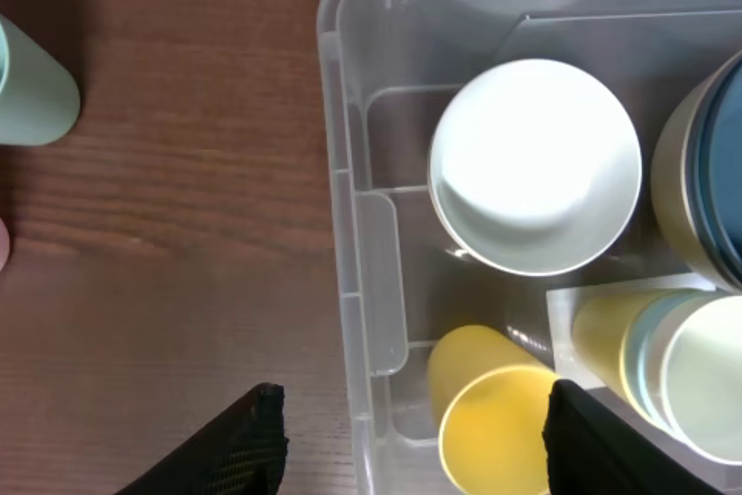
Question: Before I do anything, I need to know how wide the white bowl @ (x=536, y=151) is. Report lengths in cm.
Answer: approximately 12.1 cm

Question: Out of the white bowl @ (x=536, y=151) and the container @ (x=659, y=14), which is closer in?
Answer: the container

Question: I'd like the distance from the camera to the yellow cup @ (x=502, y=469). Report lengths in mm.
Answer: approximately 234 mm

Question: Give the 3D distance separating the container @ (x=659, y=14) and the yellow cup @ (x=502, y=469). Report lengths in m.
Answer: approximately 0.247 m

